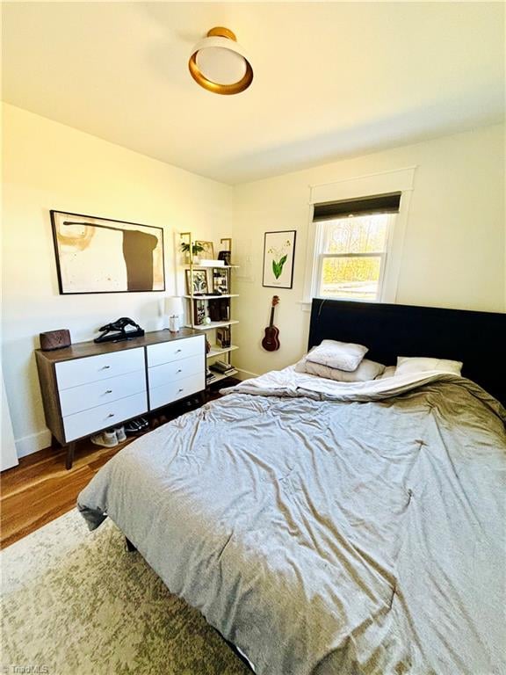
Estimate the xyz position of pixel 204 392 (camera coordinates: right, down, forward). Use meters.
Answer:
(-0.55, 0.62, 2.95)

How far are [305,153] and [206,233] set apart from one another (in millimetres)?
1353

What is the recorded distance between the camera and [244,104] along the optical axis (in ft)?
5.33

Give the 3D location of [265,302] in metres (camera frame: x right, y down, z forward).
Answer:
(0.16, -0.42, 3.20)

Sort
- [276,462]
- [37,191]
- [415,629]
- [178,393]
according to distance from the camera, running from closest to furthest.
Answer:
[415,629] → [276,462] → [37,191] → [178,393]

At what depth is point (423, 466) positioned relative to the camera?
3.82ft

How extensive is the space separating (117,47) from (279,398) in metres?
2.04

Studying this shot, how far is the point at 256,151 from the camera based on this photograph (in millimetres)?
2305

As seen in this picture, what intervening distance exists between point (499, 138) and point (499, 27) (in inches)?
38.5

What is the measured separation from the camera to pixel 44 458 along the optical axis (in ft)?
6.64

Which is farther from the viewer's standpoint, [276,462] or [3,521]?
[3,521]

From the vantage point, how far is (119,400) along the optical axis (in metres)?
2.12

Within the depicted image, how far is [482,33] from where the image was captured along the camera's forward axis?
1.14 meters

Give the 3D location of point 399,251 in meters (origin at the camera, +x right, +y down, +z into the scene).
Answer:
(1.27, -0.74, 2.28)

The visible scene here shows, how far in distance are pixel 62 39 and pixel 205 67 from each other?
67cm

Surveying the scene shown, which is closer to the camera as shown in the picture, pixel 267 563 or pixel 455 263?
pixel 267 563

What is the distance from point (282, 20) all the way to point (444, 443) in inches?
80.6

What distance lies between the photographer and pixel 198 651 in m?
1.02

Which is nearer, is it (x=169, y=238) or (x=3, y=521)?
(x=3, y=521)

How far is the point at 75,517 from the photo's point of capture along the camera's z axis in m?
1.58

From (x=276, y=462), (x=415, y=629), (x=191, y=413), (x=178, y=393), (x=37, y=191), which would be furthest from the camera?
(x=178, y=393)

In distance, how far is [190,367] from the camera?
2.66m

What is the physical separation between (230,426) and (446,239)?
218 cm
